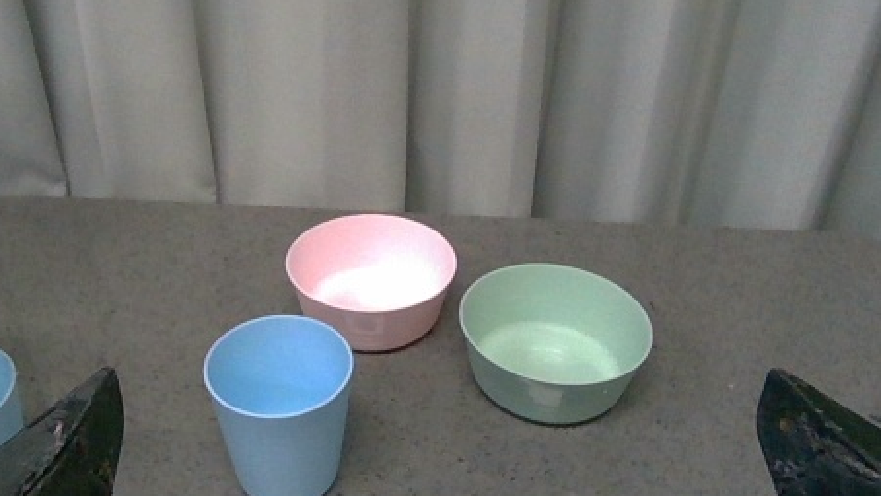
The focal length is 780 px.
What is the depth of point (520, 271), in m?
0.539
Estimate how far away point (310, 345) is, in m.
0.439
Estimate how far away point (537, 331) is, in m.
0.544
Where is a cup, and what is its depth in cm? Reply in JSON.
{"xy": [279, 370], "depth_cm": 44.7}
